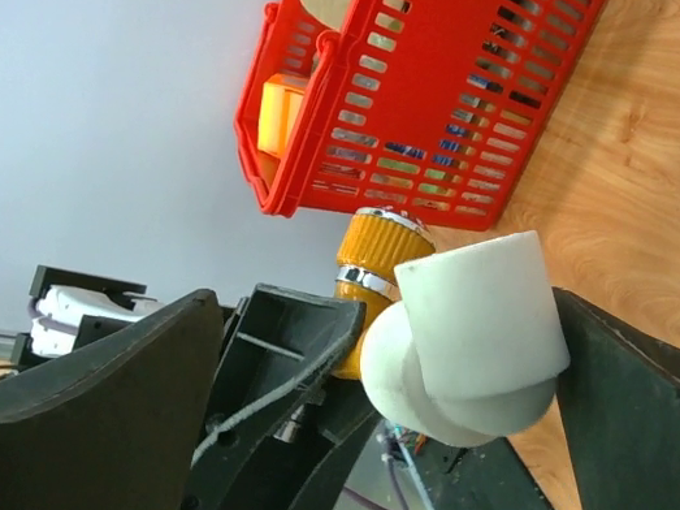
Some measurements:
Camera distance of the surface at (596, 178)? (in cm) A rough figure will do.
About 46 cm.
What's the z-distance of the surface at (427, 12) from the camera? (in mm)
430 mm from the camera.
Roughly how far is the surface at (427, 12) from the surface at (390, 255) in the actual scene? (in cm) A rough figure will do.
Looks like 29 cm.
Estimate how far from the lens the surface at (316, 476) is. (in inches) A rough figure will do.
It's 9 in away.
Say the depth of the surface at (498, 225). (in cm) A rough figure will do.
About 57 cm from the camera.
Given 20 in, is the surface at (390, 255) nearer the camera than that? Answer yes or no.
yes
